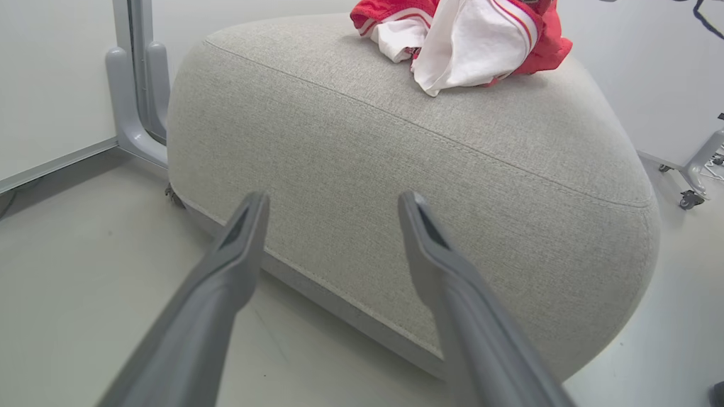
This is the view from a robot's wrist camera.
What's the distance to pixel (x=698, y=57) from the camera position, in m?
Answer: 1.109
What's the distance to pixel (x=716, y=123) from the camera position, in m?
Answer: 1.197
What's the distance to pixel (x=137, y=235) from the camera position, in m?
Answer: 0.549
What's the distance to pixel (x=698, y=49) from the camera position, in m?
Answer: 1.096
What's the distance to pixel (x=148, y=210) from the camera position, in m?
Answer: 0.594
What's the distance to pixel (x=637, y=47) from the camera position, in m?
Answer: 1.156
